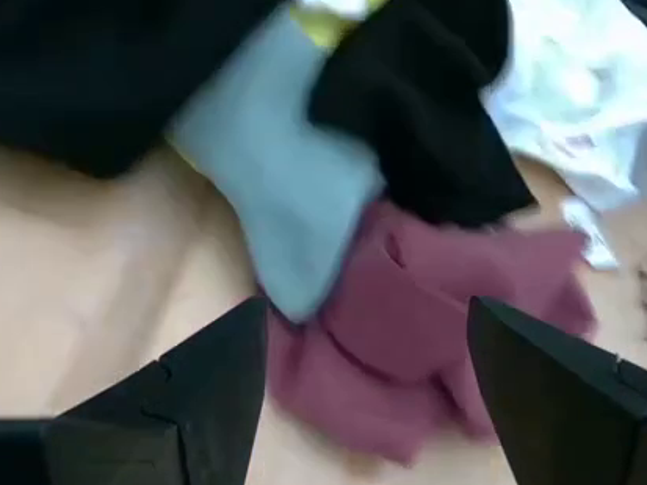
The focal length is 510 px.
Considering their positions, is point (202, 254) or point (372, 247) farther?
point (202, 254)

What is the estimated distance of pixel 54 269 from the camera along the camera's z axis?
0.21 m

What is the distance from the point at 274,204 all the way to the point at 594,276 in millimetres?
234

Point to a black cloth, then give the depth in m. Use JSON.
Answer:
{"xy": [433, 88], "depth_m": 0.223}

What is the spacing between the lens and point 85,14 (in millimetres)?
206

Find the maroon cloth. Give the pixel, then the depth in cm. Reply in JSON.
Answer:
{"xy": [440, 321], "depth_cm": 19.5}

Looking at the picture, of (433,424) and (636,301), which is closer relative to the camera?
(433,424)

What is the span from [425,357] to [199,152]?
13.3 centimetres

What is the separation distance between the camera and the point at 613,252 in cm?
35.2

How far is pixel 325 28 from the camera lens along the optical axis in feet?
0.89

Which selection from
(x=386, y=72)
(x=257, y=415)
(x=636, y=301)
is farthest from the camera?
(x=636, y=301)

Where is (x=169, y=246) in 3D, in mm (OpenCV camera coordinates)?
(-71, 2, 233)

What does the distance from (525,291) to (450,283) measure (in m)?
0.04

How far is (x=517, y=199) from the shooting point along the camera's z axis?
29.5 cm

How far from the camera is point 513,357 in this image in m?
0.09

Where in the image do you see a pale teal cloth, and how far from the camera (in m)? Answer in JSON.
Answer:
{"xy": [276, 180], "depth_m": 0.218}

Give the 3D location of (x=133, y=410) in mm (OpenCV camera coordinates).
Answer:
(-22, 20, 60)

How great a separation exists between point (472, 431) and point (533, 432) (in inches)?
5.85

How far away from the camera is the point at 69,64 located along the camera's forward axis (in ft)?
0.65

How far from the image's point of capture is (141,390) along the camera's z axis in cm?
6.5
